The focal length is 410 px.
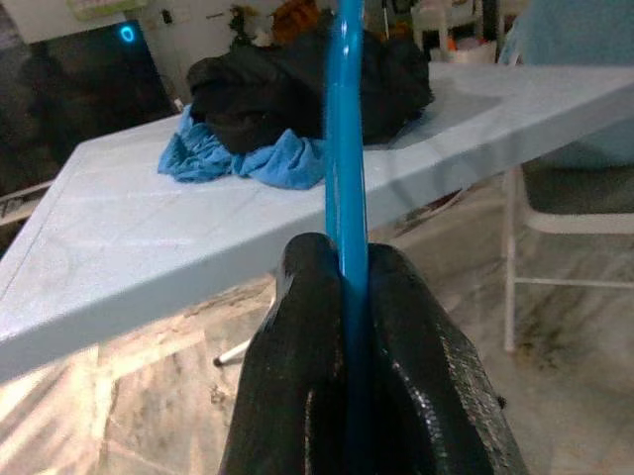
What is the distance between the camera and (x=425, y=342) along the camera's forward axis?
0.203 ft

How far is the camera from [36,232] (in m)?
0.451

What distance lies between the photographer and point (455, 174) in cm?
42.5

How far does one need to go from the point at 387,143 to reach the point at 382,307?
1.344 feet

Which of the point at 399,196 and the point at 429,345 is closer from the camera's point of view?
the point at 429,345

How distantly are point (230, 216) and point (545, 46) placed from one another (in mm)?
904

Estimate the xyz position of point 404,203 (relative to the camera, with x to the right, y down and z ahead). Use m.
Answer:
(0.088, -0.035, 0.408)

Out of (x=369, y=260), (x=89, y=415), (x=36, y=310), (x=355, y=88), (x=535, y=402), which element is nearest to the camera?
(x=369, y=260)

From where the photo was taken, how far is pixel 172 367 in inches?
47.85

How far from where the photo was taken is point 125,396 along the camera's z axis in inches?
46.15

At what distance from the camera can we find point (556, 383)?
0.896 meters

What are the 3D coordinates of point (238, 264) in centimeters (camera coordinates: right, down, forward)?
(-7.0, 2.3, 34.8)

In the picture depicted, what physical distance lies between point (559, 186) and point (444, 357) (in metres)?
0.929

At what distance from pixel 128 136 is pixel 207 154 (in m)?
0.359

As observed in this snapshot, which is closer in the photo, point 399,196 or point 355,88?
point 355,88

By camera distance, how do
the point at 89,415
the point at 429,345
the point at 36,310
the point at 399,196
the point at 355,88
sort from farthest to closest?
1. the point at 89,415
2. the point at 399,196
3. the point at 36,310
4. the point at 355,88
5. the point at 429,345

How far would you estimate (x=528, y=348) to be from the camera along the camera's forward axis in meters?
0.987

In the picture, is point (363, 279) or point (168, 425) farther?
point (168, 425)

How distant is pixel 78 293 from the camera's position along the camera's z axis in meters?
0.318

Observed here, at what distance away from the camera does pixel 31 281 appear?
349mm

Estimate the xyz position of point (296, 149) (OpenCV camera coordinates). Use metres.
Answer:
(-0.022, -0.090, 0.406)

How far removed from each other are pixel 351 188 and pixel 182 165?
1.436 feet
